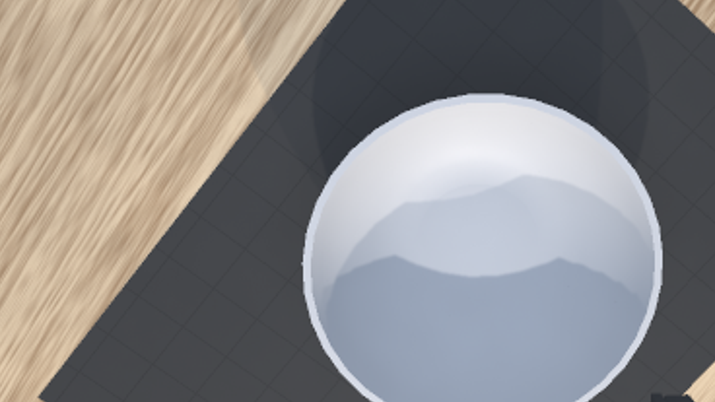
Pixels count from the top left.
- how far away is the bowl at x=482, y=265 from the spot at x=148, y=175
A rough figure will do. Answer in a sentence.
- It's about 15 centimetres.
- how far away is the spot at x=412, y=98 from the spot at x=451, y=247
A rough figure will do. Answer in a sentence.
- It's about 7 centimetres.
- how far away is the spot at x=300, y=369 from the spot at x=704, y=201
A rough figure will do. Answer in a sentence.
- It's about 20 centimetres.
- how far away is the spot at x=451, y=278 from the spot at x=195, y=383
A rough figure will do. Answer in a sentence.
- It's about 13 centimetres.
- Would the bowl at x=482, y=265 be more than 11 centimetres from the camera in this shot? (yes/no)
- Yes.
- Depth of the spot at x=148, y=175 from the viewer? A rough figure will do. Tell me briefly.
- Maybe 28 centimetres.
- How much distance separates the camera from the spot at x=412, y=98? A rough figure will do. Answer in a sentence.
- That's 26 centimetres.
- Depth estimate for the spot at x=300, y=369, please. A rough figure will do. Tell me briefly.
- Roughly 29 centimetres.
